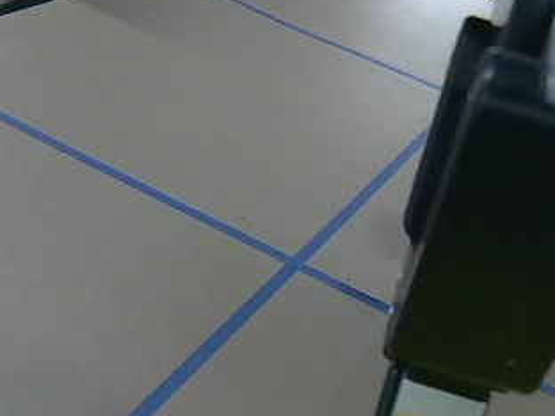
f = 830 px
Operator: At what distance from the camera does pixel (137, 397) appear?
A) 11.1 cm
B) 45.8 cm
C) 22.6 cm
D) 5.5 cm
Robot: B) 45.8 cm
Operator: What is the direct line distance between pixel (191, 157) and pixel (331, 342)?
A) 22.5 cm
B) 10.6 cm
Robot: A) 22.5 cm
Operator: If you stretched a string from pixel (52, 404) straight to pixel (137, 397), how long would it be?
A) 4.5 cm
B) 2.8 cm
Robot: A) 4.5 cm
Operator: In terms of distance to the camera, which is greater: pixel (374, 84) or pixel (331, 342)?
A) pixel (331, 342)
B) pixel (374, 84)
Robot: B) pixel (374, 84)
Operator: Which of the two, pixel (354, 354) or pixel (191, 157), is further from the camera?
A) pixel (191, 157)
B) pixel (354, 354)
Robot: A) pixel (191, 157)
